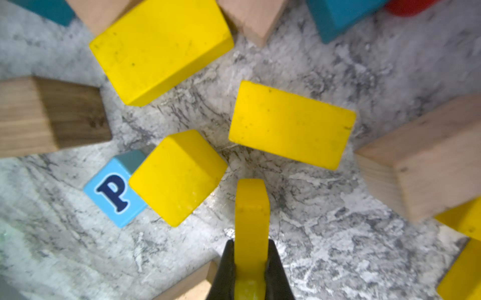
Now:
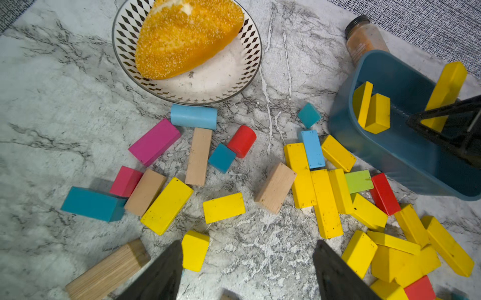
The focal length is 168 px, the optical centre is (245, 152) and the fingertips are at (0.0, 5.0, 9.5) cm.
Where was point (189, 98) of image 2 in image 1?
out of view
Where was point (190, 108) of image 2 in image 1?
out of view
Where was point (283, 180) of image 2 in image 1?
out of view
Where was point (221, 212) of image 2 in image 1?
[277, 133]
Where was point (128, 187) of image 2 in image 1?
out of view
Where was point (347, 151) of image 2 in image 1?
out of view
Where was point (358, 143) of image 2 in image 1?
out of view
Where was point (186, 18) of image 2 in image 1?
out of view
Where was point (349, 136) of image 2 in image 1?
out of view
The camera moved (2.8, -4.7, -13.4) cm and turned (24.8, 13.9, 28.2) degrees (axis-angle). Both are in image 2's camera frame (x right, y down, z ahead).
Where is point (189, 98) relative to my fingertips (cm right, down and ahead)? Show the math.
Same point in image 1: out of view, so can't triangulate
Depth ~ 23.7 cm
Right of the camera ~ -8.0 cm
Down from the camera ~ -7.2 cm
From the fingertips = (right, down, depth) - fingertips = (-8.0, -7.2, 23.7) - (0.0, 5.0, 9.5) = (-8.0, -12.2, 14.2) cm
Between the fingers? no
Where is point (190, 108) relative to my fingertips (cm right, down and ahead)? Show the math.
Same point in image 1: out of view, so can't triangulate
Depth ~ 22.4 cm
Right of the camera ~ -7.4 cm
Down from the camera ~ -5.6 cm
From the fingertips = (right, down, depth) - fingertips = (-7.4, -5.6, 22.4) - (0.0, 5.0, 9.5) = (-7.4, -10.6, 12.9) cm
Between the fingers? no
